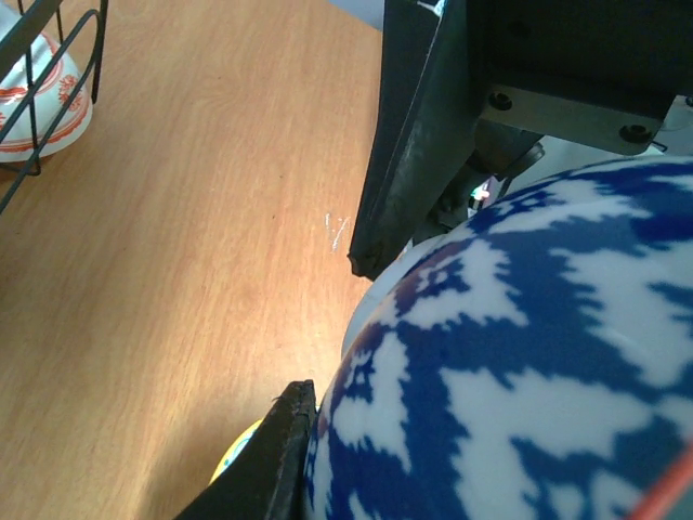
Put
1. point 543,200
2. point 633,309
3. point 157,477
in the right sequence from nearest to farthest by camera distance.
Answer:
1. point 633,309
2. point 543,200
3. point 157,477

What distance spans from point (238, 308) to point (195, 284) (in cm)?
3.8

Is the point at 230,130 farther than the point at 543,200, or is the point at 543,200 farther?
the point at 230,130

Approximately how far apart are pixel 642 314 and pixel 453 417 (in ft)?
0.06

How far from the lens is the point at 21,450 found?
0.24 metres

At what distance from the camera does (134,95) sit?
14.85 inches

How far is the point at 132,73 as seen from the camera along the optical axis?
38.7 cm

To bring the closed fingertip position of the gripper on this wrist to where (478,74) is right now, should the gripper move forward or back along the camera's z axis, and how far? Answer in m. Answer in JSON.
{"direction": "forward", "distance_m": 0.030}

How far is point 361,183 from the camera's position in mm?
457

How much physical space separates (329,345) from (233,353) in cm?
8.1

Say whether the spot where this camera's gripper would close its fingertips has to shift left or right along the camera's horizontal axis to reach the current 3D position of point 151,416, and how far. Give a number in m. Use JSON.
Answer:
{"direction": "left", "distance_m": 0.126}

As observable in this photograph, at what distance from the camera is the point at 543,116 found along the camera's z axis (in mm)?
132

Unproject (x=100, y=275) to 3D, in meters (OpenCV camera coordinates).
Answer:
(-0.172, 0.013, 0.298)

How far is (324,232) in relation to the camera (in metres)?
0.41

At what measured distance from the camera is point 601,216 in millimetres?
50

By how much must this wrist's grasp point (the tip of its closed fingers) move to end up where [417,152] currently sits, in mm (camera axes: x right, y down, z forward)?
(17, -59, 7)

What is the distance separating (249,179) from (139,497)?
261 millimetres

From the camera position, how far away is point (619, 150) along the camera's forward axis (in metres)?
0.13

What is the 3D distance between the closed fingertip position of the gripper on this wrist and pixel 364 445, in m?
0.05

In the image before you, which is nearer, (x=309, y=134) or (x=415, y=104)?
(x=415, y=104)

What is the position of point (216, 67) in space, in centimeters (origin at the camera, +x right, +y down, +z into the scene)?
(-13.2, -19.6, 43.7)

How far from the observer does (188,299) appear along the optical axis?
32.0cm

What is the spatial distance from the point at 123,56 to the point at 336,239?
261 millimetres

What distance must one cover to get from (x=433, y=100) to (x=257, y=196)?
0.31 meters

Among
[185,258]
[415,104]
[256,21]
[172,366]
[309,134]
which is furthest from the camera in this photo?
[256,21]

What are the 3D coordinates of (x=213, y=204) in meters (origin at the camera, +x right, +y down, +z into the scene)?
(-0.111, -0.045, 0.365)

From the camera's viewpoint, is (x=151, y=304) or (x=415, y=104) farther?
(x=151, y=304)
